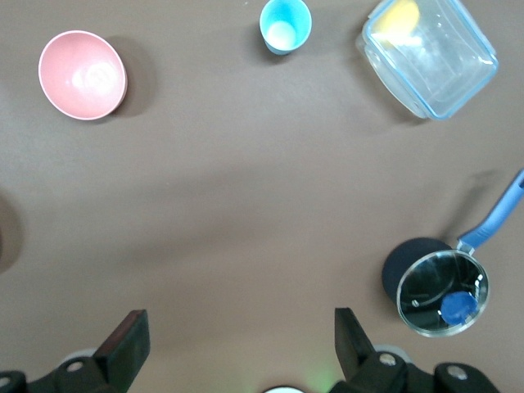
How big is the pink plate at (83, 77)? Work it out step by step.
Real size ≈ 13.4 cm
Edge pixels: (53, 104), (110, 46)
Size in pixels = sqrt((110 - 53)^2 + (104 - 46)^2) = 81 px
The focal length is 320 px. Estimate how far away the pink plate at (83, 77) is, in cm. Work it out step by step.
Depth = focal length * real size / size in pixels = 320 * 13.4 / 81 = 52.9 cm
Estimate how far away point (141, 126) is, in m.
0.57
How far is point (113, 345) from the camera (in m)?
0.12
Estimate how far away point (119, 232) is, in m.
0.61
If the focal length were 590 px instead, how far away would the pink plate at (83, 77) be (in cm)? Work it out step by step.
Depth = focal length * real size / size in pixels = 590 * 13.4 / 81 = 97.6 cm
